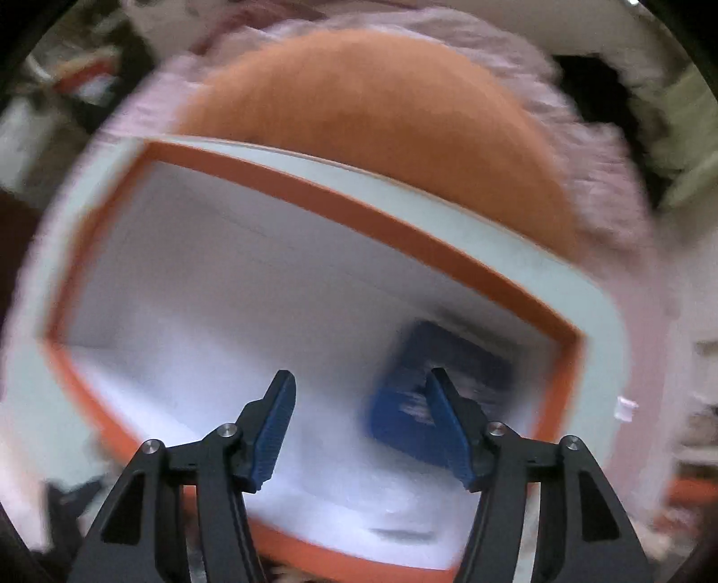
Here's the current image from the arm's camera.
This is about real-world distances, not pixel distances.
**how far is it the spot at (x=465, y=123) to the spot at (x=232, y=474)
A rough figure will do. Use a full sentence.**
The vector from the spot at (x=465, y=123) to the spot at (x=232, y=474) has a length of 24 centimeters.

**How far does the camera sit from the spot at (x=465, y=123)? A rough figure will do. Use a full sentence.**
Looking through the camera, the spot at (x=465, y=123) is about 16 centimeters away.

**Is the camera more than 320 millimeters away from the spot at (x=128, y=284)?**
No.

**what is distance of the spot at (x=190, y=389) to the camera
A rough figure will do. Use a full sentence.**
The spot at (x=190, y=389) lies at roughly 15 centimeters from the camera.

